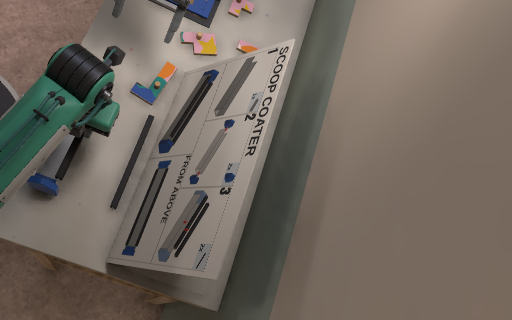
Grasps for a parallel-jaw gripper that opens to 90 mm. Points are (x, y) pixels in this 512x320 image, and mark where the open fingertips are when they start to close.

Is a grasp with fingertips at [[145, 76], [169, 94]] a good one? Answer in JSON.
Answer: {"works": true}

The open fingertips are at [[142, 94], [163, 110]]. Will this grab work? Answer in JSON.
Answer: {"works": false, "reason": "finger_hits_object"}

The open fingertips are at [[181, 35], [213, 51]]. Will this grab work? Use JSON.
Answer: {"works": false, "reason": "slips"}

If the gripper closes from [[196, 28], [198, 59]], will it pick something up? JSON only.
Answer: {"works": true}

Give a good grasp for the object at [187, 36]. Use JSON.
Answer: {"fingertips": [[197, 28], [200, 59]]}

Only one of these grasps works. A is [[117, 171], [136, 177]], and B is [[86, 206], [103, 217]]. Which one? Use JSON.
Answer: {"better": "A", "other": "misses"}

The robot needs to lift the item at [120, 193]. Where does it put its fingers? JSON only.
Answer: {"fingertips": [[123, 157], [141, 164]]}

